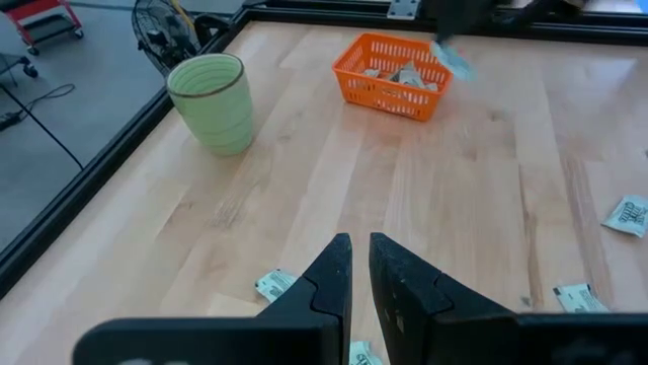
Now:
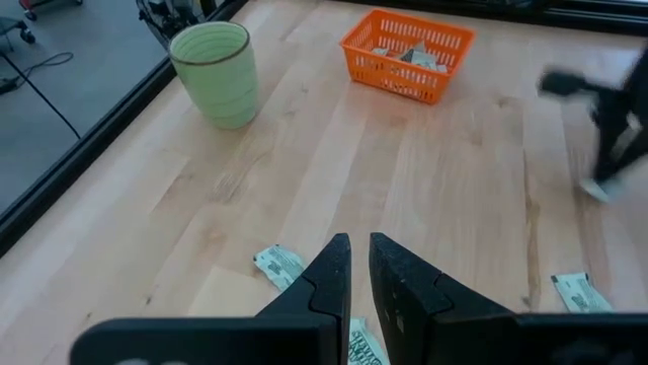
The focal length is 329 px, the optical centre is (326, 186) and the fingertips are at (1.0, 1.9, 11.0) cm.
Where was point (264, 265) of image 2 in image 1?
[266, 291]
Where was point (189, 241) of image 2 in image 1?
[192, 269]
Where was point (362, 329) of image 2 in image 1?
[366, 351]
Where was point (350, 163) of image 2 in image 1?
[347, 183]
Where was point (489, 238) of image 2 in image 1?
[488, 251]
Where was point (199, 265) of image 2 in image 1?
[203, 293]
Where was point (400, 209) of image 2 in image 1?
[399, 227]
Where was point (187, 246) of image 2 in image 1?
[190, 274]
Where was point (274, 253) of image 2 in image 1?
[276, 278]
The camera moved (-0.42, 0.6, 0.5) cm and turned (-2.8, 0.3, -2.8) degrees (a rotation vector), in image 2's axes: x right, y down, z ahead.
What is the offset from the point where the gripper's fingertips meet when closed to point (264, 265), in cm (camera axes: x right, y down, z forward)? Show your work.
Same point in image 1: (266, 291)
Lens distortion: small
Without the rotation = (266, 291) rotated by (2.8, -0.3, 2.8) degrees = (260, 271)
Disparity in y = 271 - 265 = 6 px, too small to triangulate
Depth ≈ 30.0 cm
Right of the camera = (x - centre x) × depth / focal length = (264 - 326) × 30.0 / 329 = -5.7 cm
Down from the camera = (y - centre y) × depth / focal length = (265 - 186) × 30.0 / 329 = 7.2 cm
From the fingertips = (right, down, depth) - fingertips = (-5.7, 7.2, 30.0) - (1.0, 1.9, 11.0) = (-6.7, 5.3, 19.0) cm
Is that point where the fingertips would close? no
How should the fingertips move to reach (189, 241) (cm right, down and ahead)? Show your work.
Same point in image 1: (192, 269)
Lens distortion: small
Without the rotation = (192, 269) rotated by (2.8, -0.3, 2.8) degrees = (188, 246)
Disparity in y = 246 - 241 = 5 px, too small to triangulate
Depth ≈ 32.2 cm
Right of the camera = (x - centre x) × depth / focal length = (189 - 326) × 32.2 / 329 = -13.4 cm
Down from the camera = (y - centre y) × depth / focal length = (241 - 186) × 32.2 / 329 = 5.4 cm
From the fingertips = (right, down, depth) - fingertips = (-13.4, 5.4, 32.2) - (1.0, 1.9, 11.0) = (-14.4, 3.5, 21.2) cm
Is that point where the fingertips would close? no
